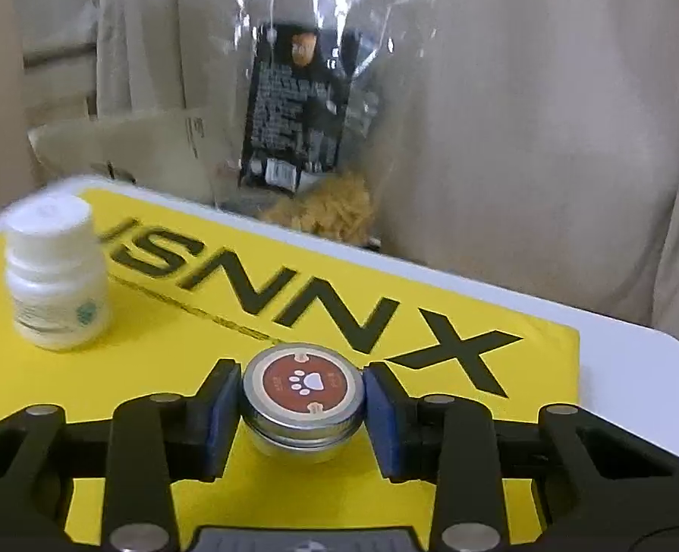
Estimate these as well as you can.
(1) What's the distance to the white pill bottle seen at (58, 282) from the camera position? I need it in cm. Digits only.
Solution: 17.2
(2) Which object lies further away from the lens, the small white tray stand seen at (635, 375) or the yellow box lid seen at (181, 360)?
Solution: small white tray stand
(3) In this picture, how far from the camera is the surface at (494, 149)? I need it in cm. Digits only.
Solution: 61.9
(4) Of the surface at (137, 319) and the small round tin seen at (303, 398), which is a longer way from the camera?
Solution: surface at (137, 319)
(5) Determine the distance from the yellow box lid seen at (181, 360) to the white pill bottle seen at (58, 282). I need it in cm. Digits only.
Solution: 4.9
